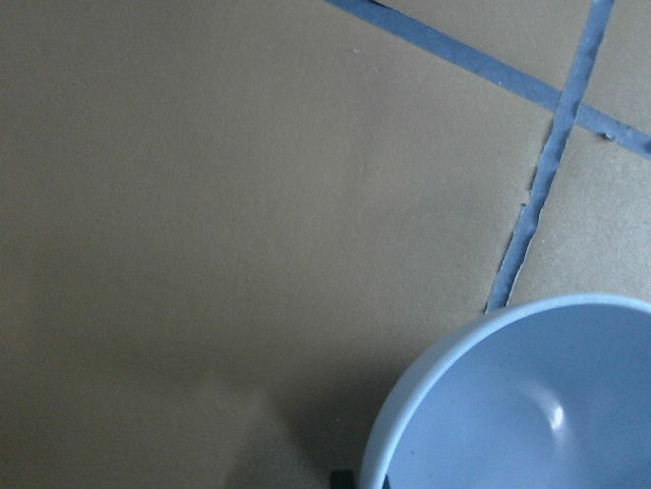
Operator: Where along the depth axis is the spot at pixel (401, 66), counting from the camera, in m? Answer in JSON.
Robot: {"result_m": 0.193}
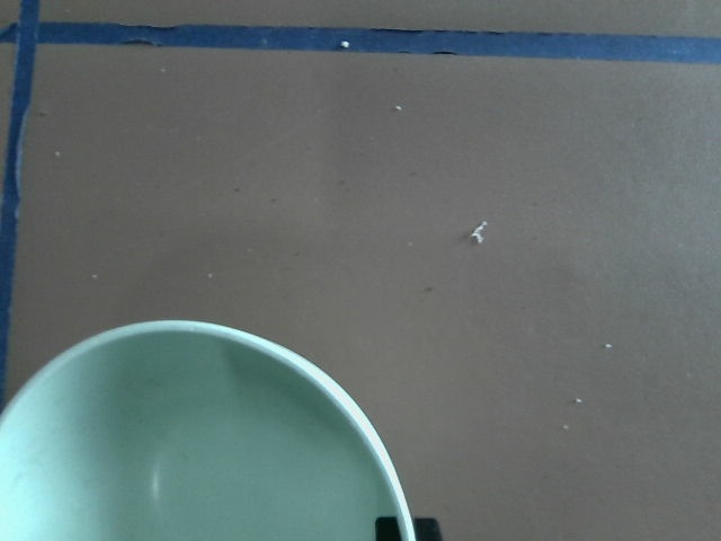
Operator: Where along the depth axis is the spot at pixel (675, 185), counting from the camera, in m? Answer in JSON.
Robot: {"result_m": 0.199}
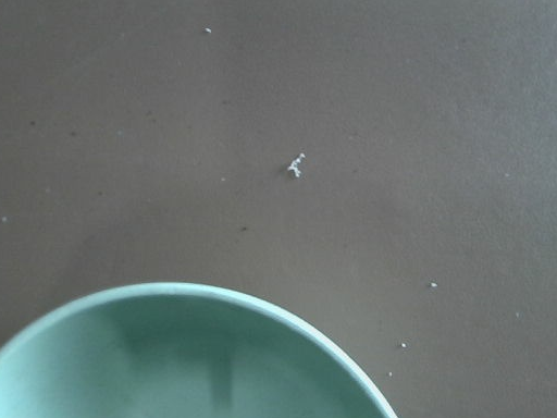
Operator: Where along the depth axis is the spot at pixel (50, 0), counting from the camera, in m? Answer in JSON.
Robot: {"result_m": 0.194}
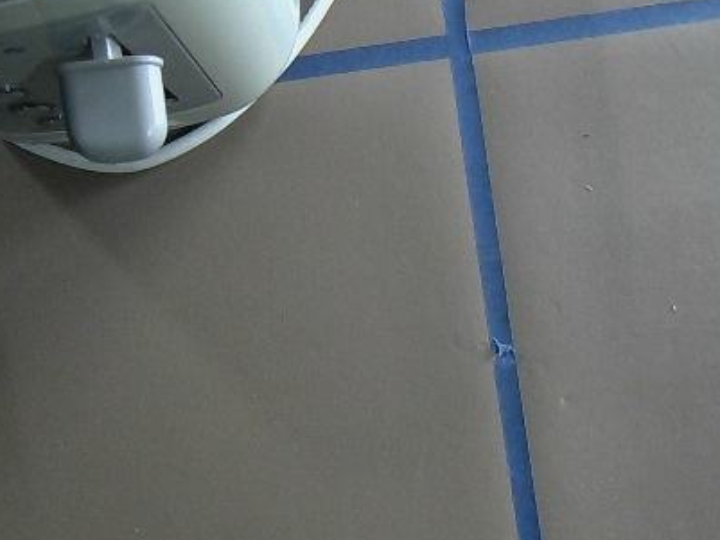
Operator: Where along the depth axis is the spot at pixel (557, 472), counting from the camera, in m? Answer in JSON.
Robot: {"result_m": 0.355}
